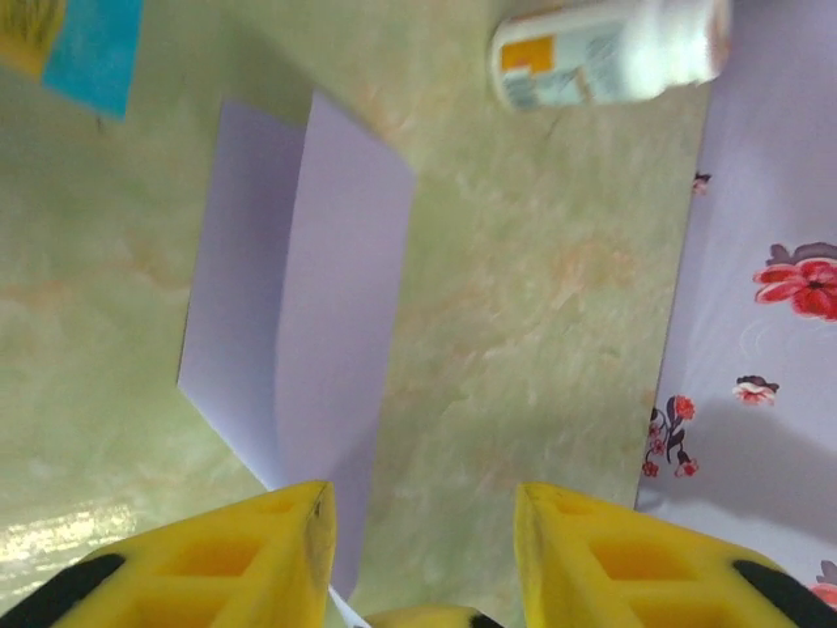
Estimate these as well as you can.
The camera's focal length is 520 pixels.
- depth of the paper at (304,238): 0.206 meters
- axial distance tip to the orange label at (532,52): 0.223 meters
- Tool tip up/down in camera frame to the orange label at (532,52): up
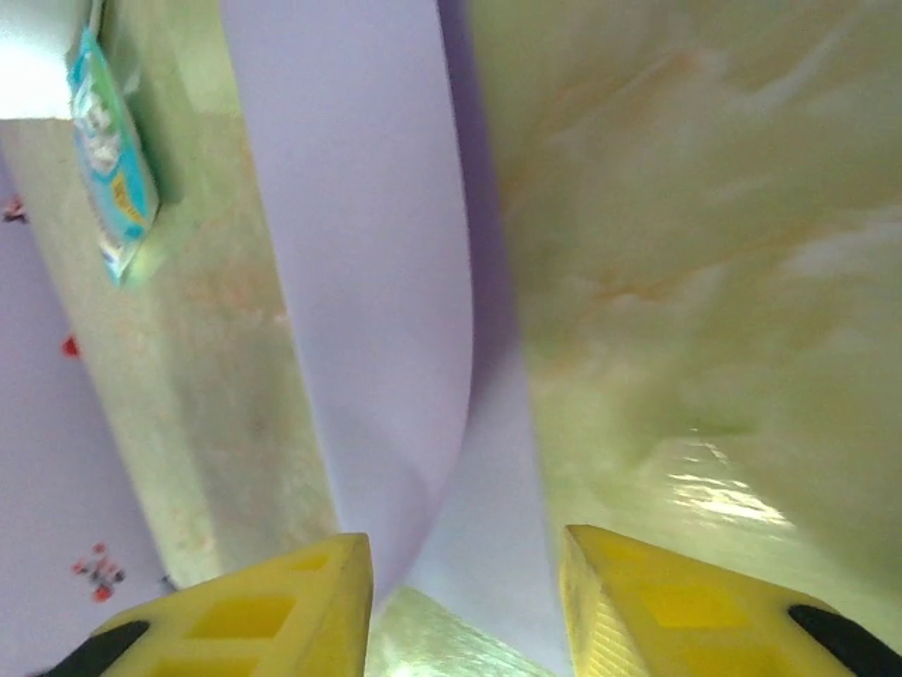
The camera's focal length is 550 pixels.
- depth of the teal packet: 0.241 meters
- Tool tip up/down in camera frame to the teal packet: up
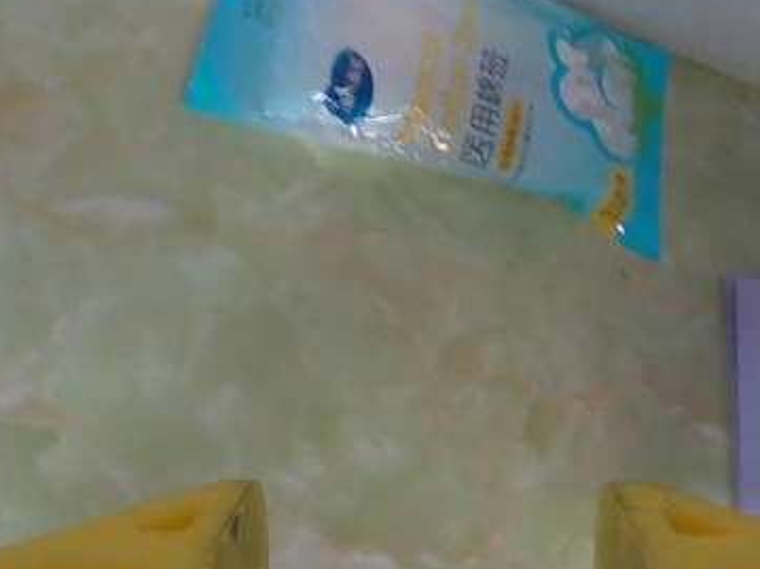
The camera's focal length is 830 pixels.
- depth of the teal packet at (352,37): 0.269 meters
